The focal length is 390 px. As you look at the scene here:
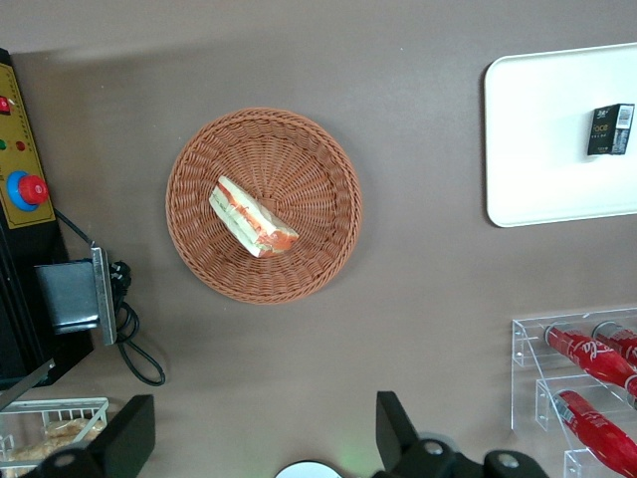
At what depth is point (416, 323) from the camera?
2.226ft

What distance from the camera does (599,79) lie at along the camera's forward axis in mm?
601

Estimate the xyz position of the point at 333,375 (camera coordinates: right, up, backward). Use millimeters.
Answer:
(23, -238, -696)

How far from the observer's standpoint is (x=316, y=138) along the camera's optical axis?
0.570 meters

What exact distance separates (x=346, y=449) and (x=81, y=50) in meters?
0.810

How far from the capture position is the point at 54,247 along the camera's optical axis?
0.615 metres

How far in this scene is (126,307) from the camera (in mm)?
657

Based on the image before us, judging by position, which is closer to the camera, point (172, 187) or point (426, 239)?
point (172, 187)

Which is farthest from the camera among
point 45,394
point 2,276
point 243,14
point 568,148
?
point 45,394

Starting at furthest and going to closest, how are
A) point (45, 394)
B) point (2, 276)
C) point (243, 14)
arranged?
point (45, 394), point (243, 14), point (2, 276)

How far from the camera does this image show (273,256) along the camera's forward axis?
0.643m

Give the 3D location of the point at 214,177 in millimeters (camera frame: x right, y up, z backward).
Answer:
(-169, 105, -613)

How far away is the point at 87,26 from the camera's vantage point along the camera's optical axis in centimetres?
57.6

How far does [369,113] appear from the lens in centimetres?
60.7

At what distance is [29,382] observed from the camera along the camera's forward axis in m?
0.516

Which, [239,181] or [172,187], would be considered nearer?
[172,187]

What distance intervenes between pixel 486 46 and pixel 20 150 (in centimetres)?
71.5

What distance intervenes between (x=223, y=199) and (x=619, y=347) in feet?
2.261

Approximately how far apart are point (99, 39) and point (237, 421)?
0.675 m

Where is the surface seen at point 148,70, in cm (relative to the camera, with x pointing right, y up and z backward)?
(-26.5, 26.7, -58.9)

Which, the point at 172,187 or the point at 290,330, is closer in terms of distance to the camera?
the point at 172,187

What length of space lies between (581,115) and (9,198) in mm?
859

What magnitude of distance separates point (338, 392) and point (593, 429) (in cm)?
38.8
